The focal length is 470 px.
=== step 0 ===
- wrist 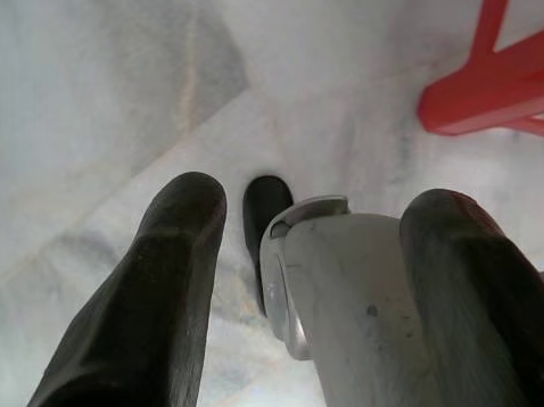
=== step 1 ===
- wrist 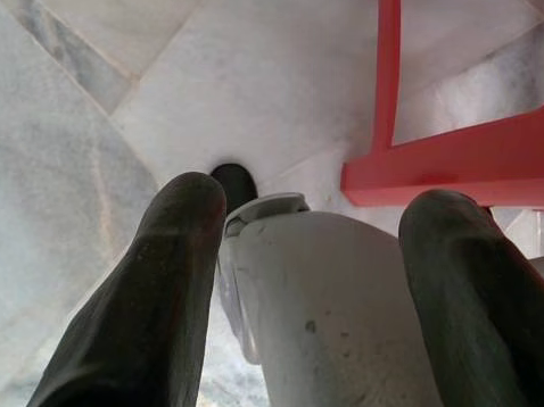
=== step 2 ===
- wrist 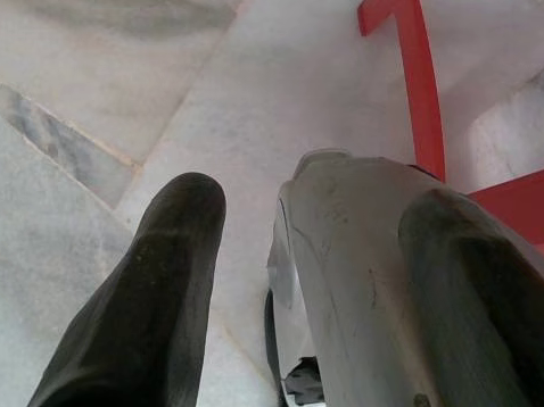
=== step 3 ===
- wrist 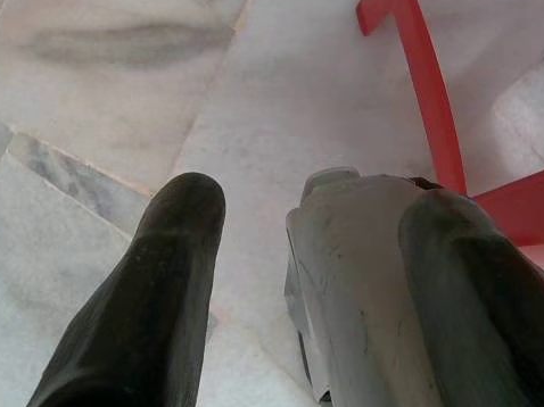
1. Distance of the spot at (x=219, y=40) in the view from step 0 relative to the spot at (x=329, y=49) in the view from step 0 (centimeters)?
15.1cm
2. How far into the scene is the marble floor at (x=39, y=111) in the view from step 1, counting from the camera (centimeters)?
60.4cm
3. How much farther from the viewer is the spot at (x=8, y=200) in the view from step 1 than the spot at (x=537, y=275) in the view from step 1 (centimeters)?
54.1cm
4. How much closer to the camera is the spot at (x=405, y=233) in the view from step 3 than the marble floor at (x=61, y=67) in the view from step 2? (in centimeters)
46.3cm
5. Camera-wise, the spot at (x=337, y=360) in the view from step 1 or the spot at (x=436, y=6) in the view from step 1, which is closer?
The spot at (x=337, y=360) in the view from step 1
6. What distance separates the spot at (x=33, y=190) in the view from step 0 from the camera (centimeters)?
62.0cm
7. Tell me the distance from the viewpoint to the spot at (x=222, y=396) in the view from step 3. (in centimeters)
54.4cm
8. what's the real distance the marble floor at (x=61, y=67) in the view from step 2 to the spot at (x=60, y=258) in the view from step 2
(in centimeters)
23.0cm
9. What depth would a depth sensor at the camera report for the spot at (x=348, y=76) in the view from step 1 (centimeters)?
63.1cm
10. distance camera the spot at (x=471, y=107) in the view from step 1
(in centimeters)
66.0cm
